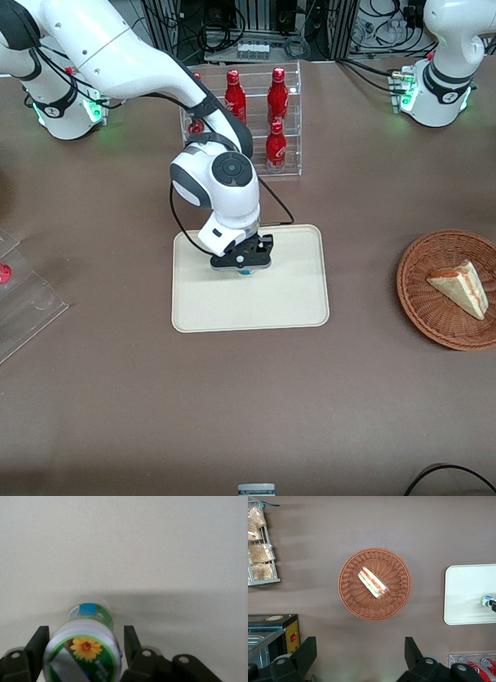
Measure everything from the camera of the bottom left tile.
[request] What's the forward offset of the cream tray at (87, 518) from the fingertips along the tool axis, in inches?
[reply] 2.7 in.
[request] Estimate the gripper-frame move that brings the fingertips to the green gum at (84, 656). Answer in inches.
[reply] Left by 0.0 in / down by 0.2 in / back by 1.0 in.
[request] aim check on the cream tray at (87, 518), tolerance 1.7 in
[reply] No.
